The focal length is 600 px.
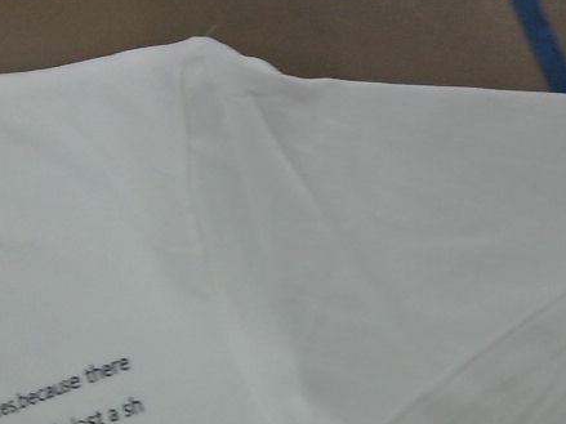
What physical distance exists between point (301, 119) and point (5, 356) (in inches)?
8.46

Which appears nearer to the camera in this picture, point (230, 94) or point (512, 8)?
point (512, 8)

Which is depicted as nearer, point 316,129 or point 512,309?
point 512,309

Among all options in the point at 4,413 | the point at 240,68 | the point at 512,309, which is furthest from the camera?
the point at 4,413

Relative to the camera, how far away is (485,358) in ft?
0.799

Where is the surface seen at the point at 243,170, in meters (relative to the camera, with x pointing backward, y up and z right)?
(-0.294, 0.020, -0.020)

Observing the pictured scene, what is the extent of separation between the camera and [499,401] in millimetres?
236

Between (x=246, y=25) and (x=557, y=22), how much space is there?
0.464ft

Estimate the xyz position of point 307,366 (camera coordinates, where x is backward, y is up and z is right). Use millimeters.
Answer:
(-273, -72, 11)

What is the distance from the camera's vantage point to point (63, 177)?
1.090ft

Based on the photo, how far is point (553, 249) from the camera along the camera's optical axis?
0.788 feet

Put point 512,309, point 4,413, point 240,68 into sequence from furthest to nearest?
point 4,413 > point 240,68 > point 512,309

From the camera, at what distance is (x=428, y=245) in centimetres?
25.8

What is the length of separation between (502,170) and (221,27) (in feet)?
0.506

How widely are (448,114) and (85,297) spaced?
20.7cm

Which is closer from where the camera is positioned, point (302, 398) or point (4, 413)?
point (302, 398)

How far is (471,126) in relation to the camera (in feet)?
0.842

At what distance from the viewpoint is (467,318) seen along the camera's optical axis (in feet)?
0.819

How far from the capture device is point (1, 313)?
34.0cm

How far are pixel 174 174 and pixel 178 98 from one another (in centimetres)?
3.9

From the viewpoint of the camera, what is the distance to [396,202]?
0.265 m

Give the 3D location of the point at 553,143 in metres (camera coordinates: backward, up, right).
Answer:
(-0.244, 0.028, 0.110)

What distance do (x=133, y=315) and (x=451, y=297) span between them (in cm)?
15.9
